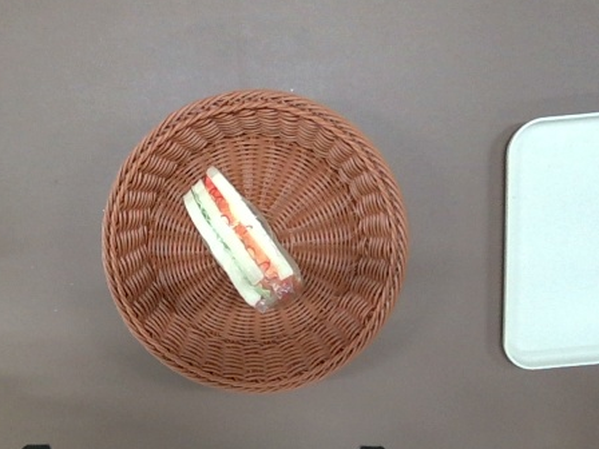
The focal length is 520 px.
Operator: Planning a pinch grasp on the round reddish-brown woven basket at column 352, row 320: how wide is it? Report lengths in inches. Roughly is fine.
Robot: 11 inches
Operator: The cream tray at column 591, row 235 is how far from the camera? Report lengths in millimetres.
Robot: 539 millimetres
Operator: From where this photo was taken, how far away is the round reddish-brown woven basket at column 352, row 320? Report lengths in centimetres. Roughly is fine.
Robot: 53 centimetres
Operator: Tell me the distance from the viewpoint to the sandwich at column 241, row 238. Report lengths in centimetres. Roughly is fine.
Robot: 45 centimetres
